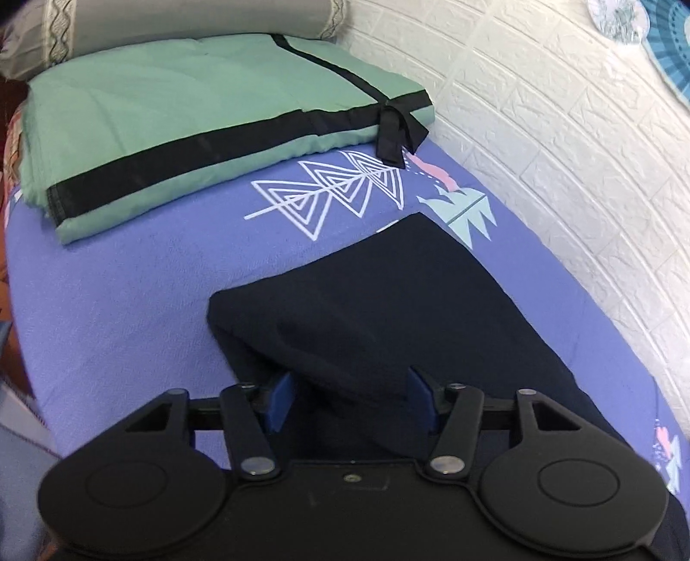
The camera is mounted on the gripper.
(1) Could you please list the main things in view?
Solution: A folded green cloth with black trim, a grey rolled or cushion-like item, a black cloth, a blue-purple patterned sheet, a white brick-patterned wall with round decorations, and a black gripper.
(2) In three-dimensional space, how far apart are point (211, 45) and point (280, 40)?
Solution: 13.8 cm
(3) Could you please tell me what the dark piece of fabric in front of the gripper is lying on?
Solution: The dark fabric is lying on the blue-purple patterned sheet.
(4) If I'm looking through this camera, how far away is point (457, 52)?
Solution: 41.2 cm
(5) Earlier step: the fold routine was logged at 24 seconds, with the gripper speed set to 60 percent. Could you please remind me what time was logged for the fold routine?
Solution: 24 seconds
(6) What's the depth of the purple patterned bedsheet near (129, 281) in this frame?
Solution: 17.3 cm
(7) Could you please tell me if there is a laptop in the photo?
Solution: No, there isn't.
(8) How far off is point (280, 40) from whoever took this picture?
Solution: 39.6 cm
